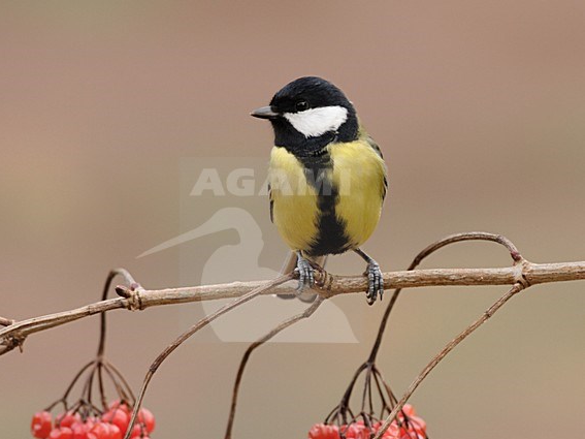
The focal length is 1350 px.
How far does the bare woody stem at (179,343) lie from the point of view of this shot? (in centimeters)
50.9

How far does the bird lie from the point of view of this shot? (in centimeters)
63.3

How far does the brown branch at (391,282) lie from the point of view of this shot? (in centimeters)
54.1

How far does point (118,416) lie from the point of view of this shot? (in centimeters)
64.3

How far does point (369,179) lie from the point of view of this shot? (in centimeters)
64.0

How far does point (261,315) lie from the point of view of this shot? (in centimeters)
92.1

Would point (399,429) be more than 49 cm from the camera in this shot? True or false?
true

